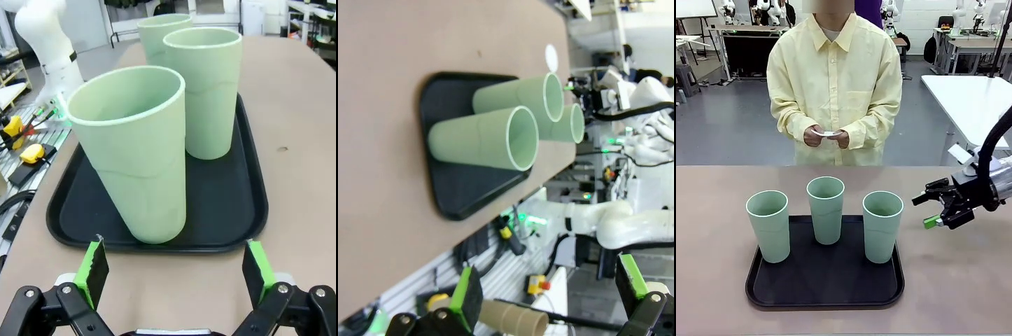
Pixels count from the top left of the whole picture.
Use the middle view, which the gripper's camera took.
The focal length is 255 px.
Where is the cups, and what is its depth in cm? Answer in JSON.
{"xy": [485, 136], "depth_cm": 31.9}
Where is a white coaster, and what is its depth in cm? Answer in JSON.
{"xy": [551, 56], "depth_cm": 79.2}
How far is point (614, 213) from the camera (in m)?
0.829
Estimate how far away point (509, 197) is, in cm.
60.7
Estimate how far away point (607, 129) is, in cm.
224.8
